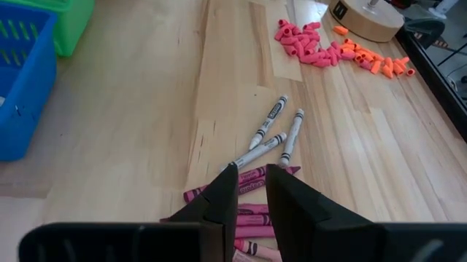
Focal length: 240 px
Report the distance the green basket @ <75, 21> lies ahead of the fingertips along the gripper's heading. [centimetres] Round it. 14 cm
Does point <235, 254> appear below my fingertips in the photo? yes
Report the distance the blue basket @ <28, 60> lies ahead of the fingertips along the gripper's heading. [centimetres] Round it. 6 cm
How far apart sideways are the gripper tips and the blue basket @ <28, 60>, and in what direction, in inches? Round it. 6 in to the left
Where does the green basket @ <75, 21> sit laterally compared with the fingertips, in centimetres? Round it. 15 cm to the left
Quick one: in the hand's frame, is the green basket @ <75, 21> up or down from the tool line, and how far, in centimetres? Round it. 8 cm up
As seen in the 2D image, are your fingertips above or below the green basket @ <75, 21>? below
